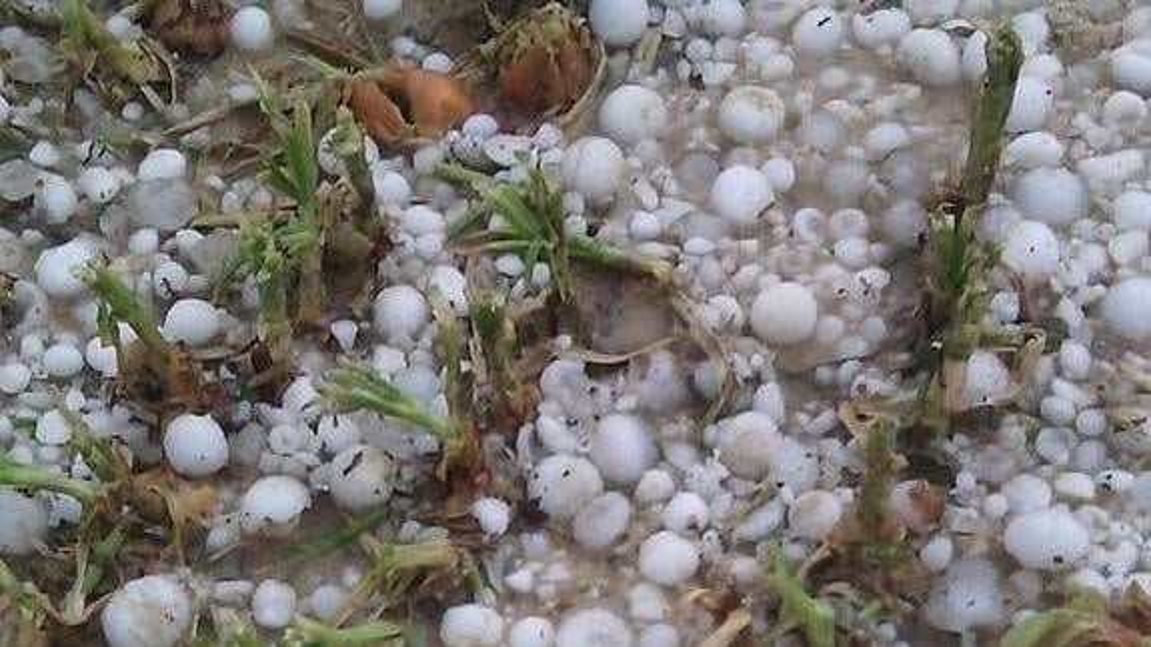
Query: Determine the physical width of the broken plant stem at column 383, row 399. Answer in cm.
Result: 0.7 cm.
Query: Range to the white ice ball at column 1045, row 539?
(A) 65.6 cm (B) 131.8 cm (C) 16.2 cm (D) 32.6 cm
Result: (A) 65.6 cm
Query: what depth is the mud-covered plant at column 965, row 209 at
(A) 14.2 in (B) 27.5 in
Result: (B) 27.5 in
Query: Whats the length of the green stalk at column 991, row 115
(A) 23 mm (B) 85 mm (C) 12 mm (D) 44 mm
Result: (D) 44 mm
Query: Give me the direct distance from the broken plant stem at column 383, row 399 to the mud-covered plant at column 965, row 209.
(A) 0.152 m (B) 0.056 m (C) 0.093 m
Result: (A) 0.152 m
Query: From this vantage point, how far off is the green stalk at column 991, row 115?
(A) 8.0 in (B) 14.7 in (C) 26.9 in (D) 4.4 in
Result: (C) 26.9 in
